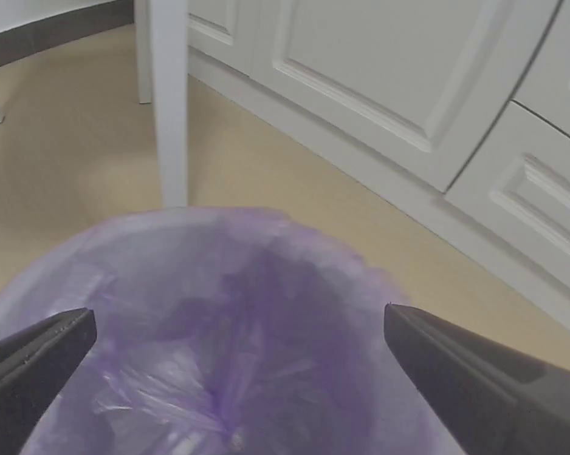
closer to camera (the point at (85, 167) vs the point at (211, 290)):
the point at (211, 290)
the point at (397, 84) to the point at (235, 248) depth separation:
9.1 in
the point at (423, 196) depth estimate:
19.9 in
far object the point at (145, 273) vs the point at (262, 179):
the point at (262, 179)
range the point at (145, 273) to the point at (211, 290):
1.5 in
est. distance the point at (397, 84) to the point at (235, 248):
14.3 in
